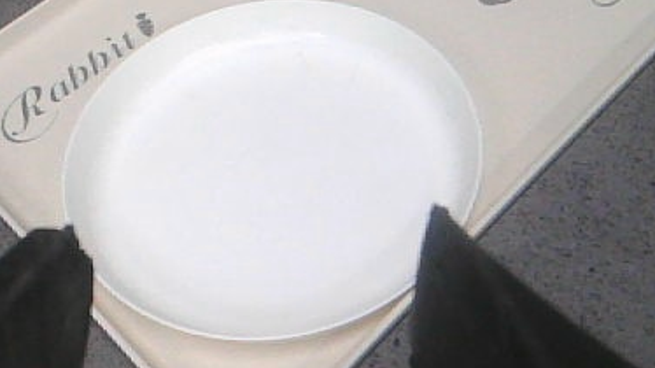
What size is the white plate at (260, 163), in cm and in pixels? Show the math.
Actual span ≈ 18.1 cm
Opposite edges: (65, 169), (480, 169)
Span in the image = 480 − 65 = 415 px
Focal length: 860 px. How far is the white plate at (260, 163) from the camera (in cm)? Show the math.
Distance from the camera = focal length × actual span ÷ span in the image = 860 × 18.1 ÷ 415 = 37.5 cm
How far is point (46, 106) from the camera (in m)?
0.439
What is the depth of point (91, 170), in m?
0.393
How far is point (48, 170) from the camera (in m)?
0.410
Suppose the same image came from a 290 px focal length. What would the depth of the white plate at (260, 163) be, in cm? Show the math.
Distance from the camera = focal length × actual span ÷ span in the image = 290 × 18.1 ÷ 415 = 12.6 cm
